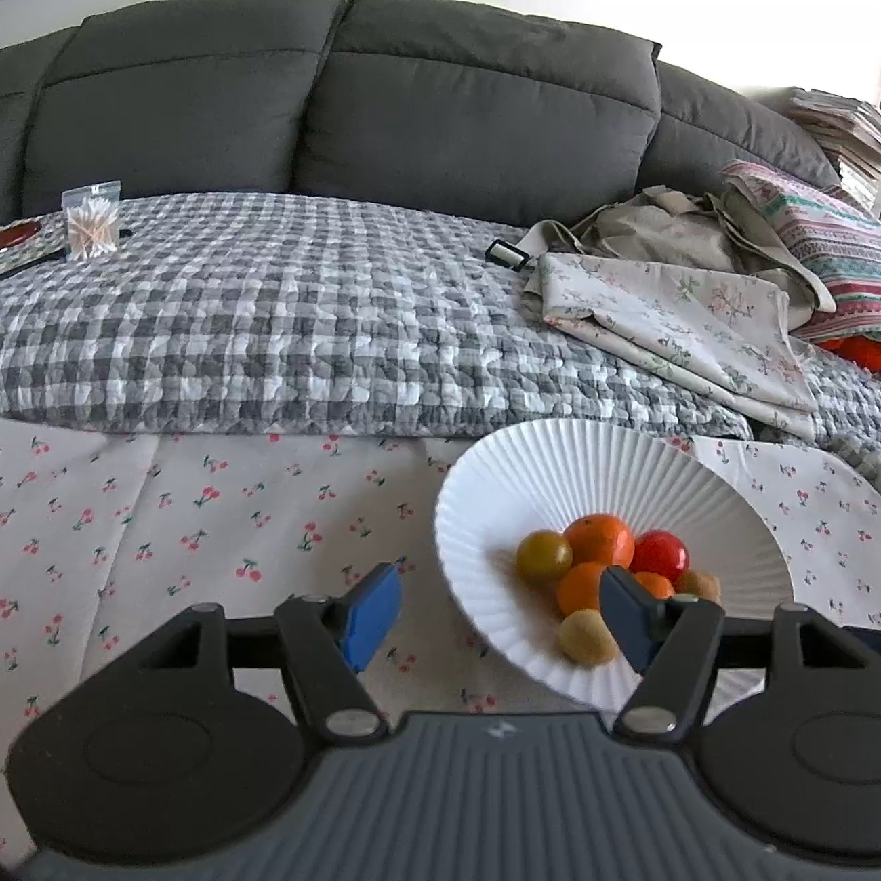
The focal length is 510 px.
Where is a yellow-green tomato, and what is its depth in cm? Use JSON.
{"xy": [542, 558], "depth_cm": 24.9}
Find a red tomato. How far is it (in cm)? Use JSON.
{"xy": [659, 551], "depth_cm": 27.1}
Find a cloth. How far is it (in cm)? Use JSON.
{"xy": [708, 331], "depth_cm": 51.8}
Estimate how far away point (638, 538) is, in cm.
28.4
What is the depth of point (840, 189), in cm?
68.0
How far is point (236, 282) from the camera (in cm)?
34.6
